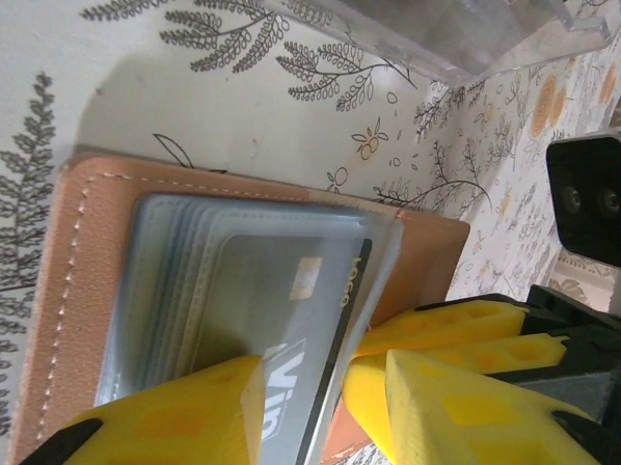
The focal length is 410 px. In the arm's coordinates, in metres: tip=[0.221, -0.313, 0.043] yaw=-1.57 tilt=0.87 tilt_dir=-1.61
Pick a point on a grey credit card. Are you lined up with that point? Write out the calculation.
Grey credit card: at (284, 306)
Spot straight below the gripper: (282, 344)
Offset right in the picture: about 0.001 m
Offset up in the picture: about 0.011 m
Picture right, in the arm's axes = (cos(yaw), sin(yaw)) = (cos(-1.57), sin(-1.57)) = (0.001, -1.000)
Picture up, in the arm's axes = (-sin(yaw), cos(yaw)) = (1.000, 0.001)
Move = offset right * picture right + offset up * picture up = 0.001 * (0.001, -1.000) + 0.011 * (1.000, 0.001) = (0.011, -0.001) m
New position = tip + move = (0.221, -0.313) + (0.011, -0.001) = (0.232, -0.314) m
Distance to move = sqrt(0.011^2 + (-0.001)^2) = 0.011 m
Lined up (within 0.02 m)? 0.011 < 0.02, so yes
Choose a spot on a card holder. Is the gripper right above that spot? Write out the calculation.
Card holder: at (86, 244)
Spot straight below the gripper: (282, 344)
Offset right in the picture: about -0.033 m
Offset up in the picture: about 0.040 m
Picture right, in the arm's axes = (cos(yaw), sin(yaw)) = (cos(-1.57), sin(-1.57)) = (0.001, -1.000)
Picture up, in the arm's axes = (-sin(yaw), cos(yaw)) = (1.000, 0.001)
Move = offset right * picture right + offset up * picture up = -0.033 * (0.001, -1.000) + 0.040 * (1.000, 0.001) = (0.040, 0.033) m
New position = tip + move = (0.221, -0.313) + (0.040, 0.033) = (0.261, -0.280) m
Distance to move = sqrt(0.040^2 + 0.033^2) = 0.052 m
Lined up (within 0.02 m)? 0.052 >= 0.02, so no
